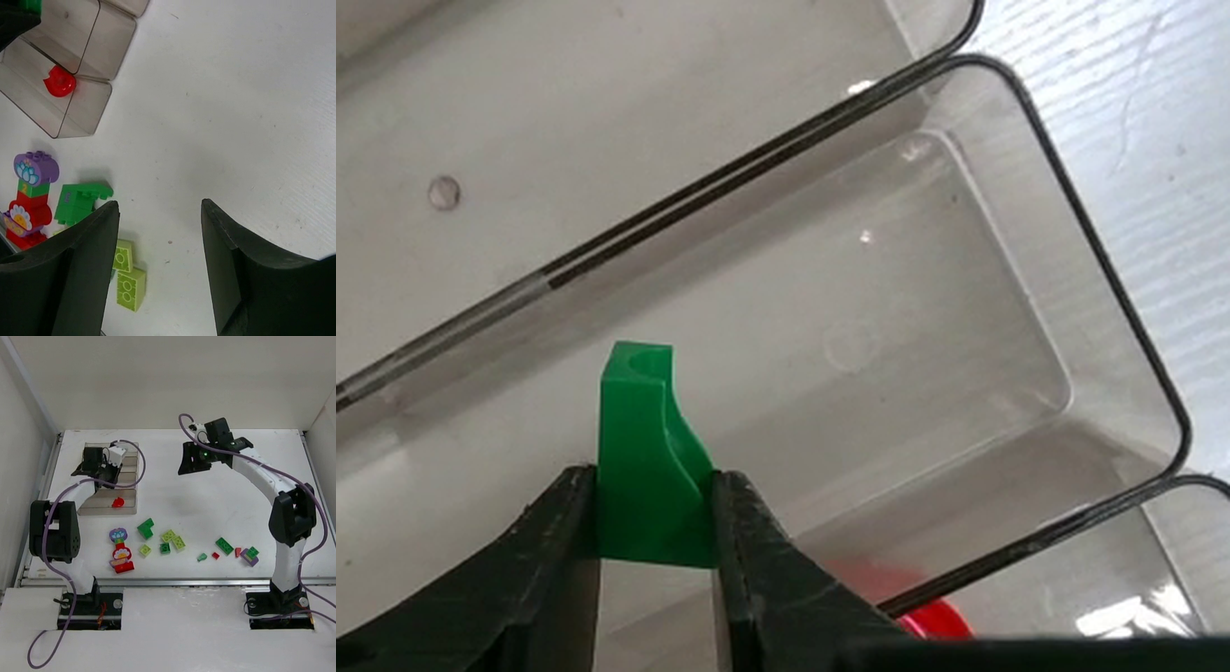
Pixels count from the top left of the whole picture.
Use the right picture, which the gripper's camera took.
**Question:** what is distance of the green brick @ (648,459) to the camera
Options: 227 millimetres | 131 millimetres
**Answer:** 131 millimetres

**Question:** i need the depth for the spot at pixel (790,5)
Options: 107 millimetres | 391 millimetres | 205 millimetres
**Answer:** 205 millimetres

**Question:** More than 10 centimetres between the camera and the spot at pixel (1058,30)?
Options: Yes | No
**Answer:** Yes

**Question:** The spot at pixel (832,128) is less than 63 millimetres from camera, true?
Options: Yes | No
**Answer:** No

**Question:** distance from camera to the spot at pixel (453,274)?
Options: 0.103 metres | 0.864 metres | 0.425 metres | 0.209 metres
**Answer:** 0.209 metres

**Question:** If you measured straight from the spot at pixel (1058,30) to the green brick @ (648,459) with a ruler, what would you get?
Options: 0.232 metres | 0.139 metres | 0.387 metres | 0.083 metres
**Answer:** 0.139 metres

